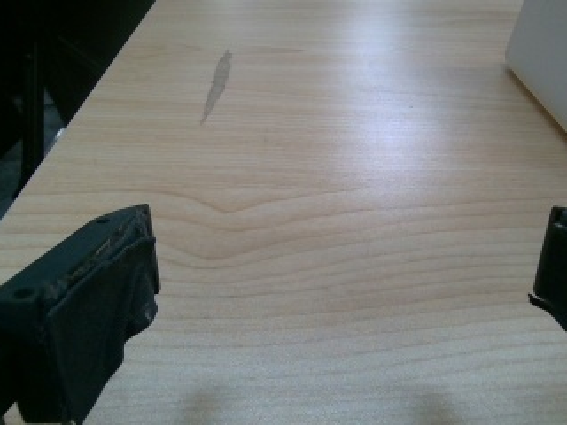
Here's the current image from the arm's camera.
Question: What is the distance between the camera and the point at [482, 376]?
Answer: 11.6cm.

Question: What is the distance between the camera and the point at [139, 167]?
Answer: 18.8cm.

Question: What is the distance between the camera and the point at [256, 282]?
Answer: 14.2cm.

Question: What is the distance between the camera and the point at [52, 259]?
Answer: 6.5cm.

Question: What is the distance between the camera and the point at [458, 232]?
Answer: 15.8cm.

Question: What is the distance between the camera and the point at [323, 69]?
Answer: 26.2cm.

